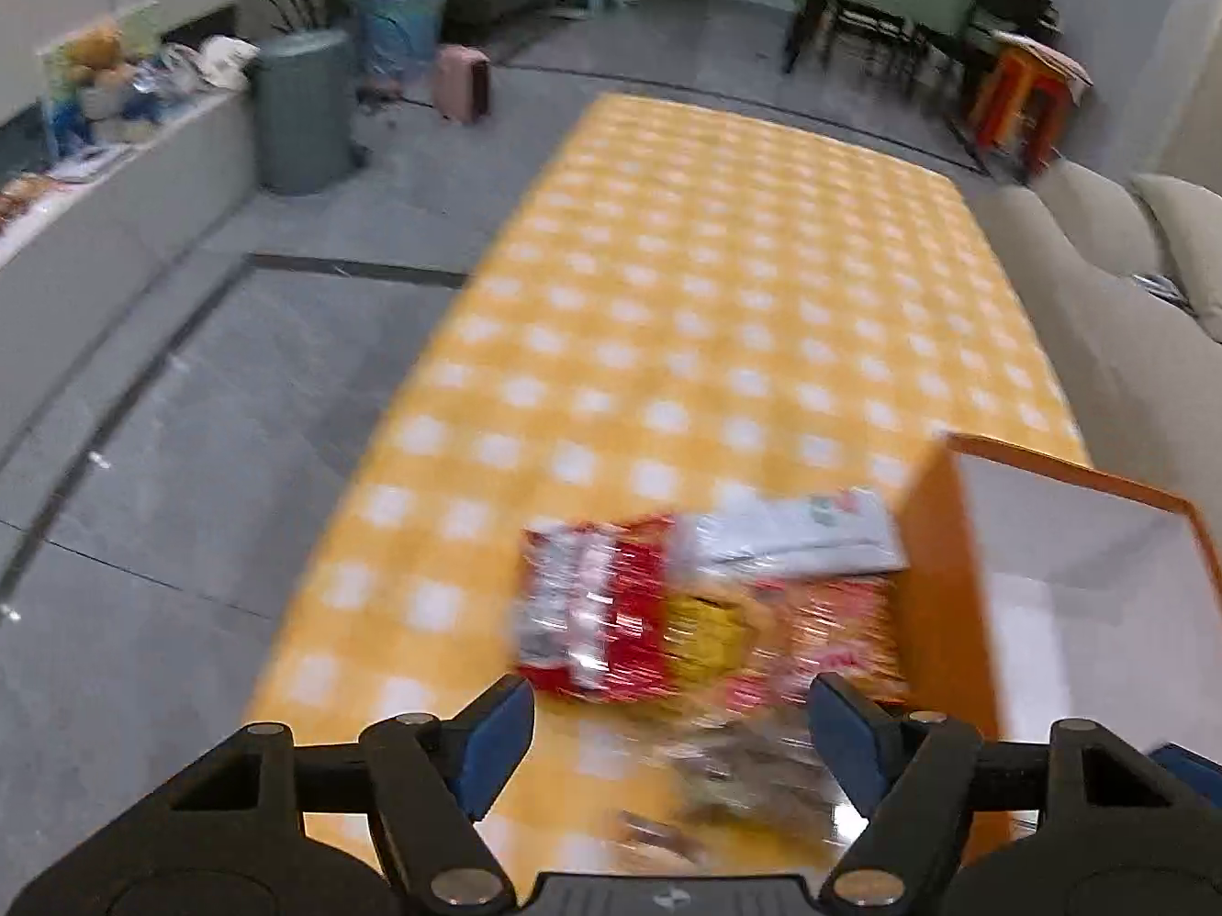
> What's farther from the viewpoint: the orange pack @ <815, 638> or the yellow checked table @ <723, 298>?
The yellow checked table
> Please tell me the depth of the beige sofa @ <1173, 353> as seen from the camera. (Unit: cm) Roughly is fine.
Approximately 78 cm
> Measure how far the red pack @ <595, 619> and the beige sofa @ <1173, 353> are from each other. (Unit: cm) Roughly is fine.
Approximately 93 cm
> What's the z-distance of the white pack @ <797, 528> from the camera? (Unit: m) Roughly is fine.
Approximately 0.40 m
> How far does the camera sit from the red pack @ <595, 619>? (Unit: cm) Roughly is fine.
Approximately 34 cm
